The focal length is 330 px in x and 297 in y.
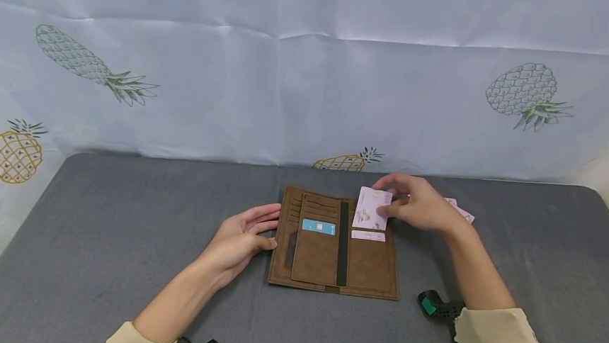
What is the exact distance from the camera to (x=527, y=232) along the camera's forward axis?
556 mm

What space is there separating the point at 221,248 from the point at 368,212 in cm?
25.1

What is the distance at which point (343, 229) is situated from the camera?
1.729ft

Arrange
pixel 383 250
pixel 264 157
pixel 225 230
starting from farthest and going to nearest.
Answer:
pixel 264 157, pixel 383 250, pixel 225 230

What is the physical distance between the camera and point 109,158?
0.612m

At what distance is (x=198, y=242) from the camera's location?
1.646 ft

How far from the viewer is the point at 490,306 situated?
38.4 centimetres

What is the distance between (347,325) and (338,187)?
0.264 m

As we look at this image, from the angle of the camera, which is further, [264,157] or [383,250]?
[264,157]

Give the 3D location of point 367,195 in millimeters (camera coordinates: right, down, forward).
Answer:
(107, 46, 553)

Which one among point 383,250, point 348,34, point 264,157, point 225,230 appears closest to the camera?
point 348,34

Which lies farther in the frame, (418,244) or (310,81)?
(418,244)

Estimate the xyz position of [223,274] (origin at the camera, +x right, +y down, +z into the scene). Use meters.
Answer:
(-0.106, 0.149, 0.408)

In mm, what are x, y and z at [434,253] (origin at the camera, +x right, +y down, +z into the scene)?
(205, 145, 509)

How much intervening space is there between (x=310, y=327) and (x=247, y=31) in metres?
0.429

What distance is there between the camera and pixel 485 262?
15.78 inches

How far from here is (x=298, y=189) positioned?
558mm

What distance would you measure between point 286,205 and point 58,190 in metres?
0.394

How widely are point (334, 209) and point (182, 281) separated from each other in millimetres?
272

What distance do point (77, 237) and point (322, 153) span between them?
17.00 inches

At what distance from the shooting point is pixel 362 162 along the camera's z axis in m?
0.612

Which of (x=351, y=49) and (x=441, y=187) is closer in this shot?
(x=351, y=49)

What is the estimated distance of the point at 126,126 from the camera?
56.0 cm
